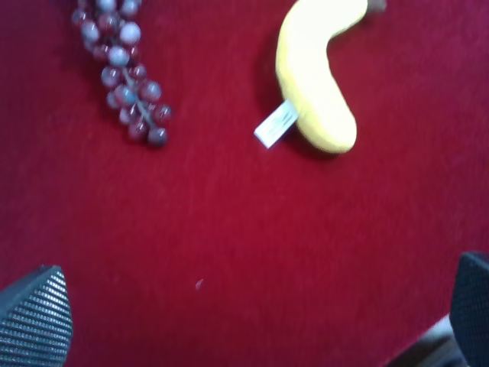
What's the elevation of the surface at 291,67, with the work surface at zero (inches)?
Approximately 1.5 inches

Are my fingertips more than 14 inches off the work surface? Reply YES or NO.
NO

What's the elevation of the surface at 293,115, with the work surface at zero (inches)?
Approximately 0.7 inches

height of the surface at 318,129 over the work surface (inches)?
Approximately 1.0 inches

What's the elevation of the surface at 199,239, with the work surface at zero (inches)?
Approximately 0.0 inches

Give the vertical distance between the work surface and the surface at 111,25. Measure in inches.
Approximately 2.0 inches

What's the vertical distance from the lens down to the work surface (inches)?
Approximately 14.5 inches

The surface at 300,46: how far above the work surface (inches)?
Approximately 1.6 inches

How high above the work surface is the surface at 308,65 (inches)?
Approximately 1.5 inches

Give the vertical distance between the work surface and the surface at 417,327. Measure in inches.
Approximately 0.0 inches

